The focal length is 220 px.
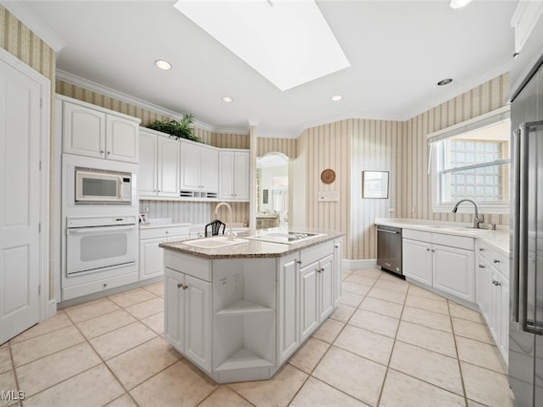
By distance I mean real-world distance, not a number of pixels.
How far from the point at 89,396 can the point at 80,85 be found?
136 inches

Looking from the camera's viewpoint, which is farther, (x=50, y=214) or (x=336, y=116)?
(x=336, y=116)

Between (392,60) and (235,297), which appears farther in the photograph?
(392,60)

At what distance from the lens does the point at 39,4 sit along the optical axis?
70.1 inches

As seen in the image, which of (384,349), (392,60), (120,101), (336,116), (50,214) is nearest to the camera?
(384,349)

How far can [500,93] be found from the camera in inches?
106

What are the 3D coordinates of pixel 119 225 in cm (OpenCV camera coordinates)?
(-199, 29, 273)

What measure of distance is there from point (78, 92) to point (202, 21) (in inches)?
82.8

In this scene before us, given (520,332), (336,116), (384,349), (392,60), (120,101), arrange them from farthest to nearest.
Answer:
(336,116) → (120,101) → (392,60) → (384,349) → (520,332)

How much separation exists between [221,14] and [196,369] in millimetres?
3126

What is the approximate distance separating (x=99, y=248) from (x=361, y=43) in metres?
3.77

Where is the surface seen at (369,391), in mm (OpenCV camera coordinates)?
(616, 1192, 1387)

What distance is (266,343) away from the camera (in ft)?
4.83

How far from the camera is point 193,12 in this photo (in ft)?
6.33

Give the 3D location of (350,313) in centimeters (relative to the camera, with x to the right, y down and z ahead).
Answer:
(85, 121, 239)

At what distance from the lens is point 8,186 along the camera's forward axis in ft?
5.69

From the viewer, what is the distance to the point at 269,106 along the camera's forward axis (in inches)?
147

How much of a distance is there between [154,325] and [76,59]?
3.10 metres

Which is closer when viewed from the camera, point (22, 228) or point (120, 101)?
point (22, 228)

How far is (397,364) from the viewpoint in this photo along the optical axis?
1.63 m

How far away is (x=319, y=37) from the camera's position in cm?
252

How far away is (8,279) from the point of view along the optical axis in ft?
5.71

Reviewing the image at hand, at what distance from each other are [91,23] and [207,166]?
95.3 inches
